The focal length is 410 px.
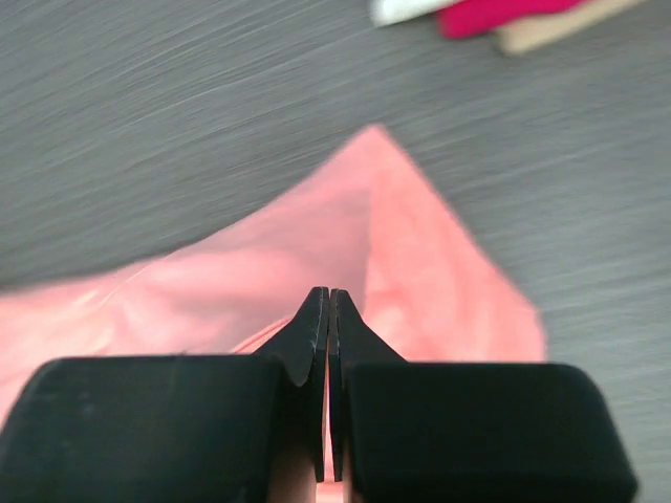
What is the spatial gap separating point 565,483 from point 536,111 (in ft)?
0.917

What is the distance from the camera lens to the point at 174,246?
320mm

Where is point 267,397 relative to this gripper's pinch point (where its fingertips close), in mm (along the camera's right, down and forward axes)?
(-4, -4, -110)

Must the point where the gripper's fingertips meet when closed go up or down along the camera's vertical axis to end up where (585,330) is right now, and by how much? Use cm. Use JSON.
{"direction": "down", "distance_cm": 3.2}

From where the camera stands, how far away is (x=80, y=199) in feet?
1.121

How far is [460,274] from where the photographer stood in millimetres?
267

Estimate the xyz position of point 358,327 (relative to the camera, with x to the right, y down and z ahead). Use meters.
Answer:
(0.005, 0.019, 0.104)

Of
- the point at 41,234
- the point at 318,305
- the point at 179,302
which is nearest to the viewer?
the point at 318,305

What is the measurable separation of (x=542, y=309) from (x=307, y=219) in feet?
0.547

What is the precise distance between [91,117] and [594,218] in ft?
1.268

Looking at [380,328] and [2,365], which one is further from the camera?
[2,365]

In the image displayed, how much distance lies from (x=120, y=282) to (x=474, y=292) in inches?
10.72

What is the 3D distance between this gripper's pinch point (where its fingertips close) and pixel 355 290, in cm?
13.6

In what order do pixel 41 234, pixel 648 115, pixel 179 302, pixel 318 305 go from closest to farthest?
1. pixel 318 305
2. pixel 648 115
3. pixel 179 302
4. pixel 41 234

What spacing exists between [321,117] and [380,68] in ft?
0.174

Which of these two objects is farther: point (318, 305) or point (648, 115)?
point (648, 115)

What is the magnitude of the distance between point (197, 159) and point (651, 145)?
0.307 m

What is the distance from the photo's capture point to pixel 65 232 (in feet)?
1.130

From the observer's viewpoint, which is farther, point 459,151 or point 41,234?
point 41,234

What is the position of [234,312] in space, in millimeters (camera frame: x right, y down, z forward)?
(-76, 46, 303)

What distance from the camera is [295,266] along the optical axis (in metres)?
0.295

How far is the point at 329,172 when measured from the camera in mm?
293

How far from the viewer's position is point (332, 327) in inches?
4.14

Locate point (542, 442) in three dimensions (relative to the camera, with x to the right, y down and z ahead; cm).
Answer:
(1.5, 1.4, 3.0)

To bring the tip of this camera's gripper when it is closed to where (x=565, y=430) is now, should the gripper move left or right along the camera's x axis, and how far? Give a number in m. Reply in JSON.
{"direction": "right", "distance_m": 0.020}

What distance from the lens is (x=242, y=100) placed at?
309 mm

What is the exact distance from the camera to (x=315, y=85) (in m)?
0.296
